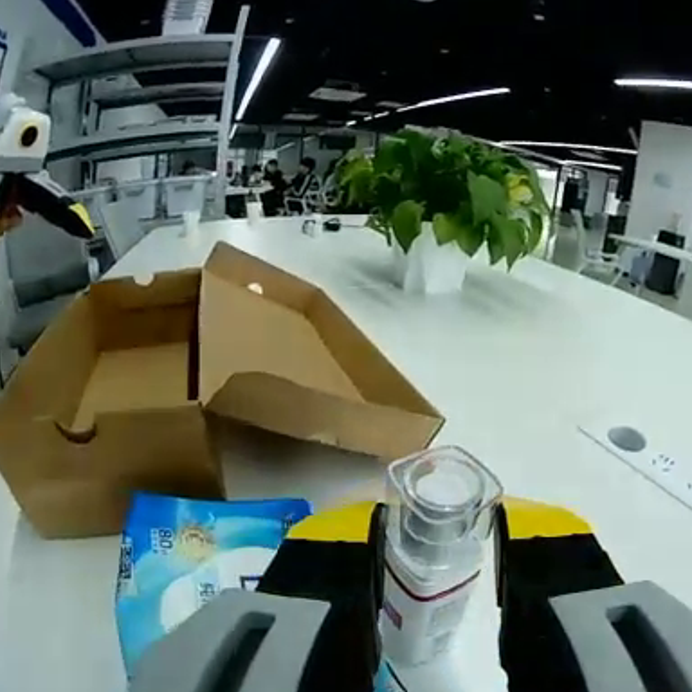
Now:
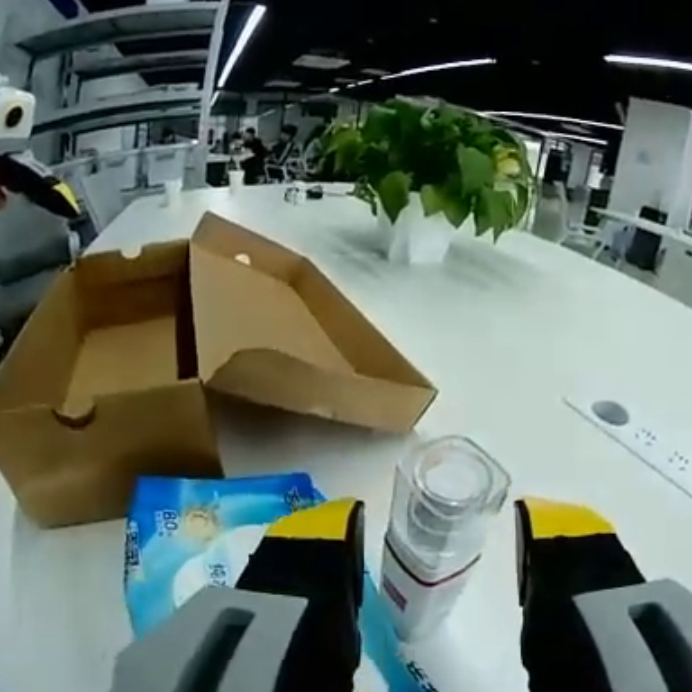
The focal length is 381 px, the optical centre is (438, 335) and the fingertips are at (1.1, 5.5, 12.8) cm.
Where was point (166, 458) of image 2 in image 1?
[167, 477]
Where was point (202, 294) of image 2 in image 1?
[210, 320]
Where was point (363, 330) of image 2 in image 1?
[372, 359]
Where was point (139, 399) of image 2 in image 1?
[140, 418]
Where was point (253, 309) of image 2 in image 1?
[264, 337]
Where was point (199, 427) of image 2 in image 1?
[199, 449]
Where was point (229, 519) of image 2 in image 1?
[224, 541]
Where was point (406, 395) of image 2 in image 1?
[411, 422]
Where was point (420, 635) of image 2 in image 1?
[415, 660]
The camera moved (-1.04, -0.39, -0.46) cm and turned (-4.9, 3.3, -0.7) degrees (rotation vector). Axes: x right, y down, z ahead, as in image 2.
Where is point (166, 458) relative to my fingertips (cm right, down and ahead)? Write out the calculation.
Same point in image 1: (167, 477)
Lens distortion: too large to triangulate
Estimated depth ≈ 16.0 cm
Right of the camera ≈ -14.7 cm
Down from the camera ≈ 6.7 cm
Offset = (right, down, depth) - fingertips = (-14.7, 6.7, 16.0) - (1.1, 5.5, 12.8) = (-15.8, 1.2, 3.2) cm
Between the fingers? no
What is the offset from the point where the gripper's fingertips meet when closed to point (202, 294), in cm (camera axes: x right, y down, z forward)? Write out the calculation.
Same point in image 1: (210, 320)
Lens distortion: too large to triangulate
Estimated depth ≈ 25.4 cm
Right of the camera ≈ -18.3 cm
Down from the camera ≈ -3.2 cm
Offset = (right, down, depth) - fingertips = (-18.3, -3.2, 25.4) - (1.1, 5.5, 12.8) = (-19.4, -8.7, 12.6) cm
Between the fingers? no
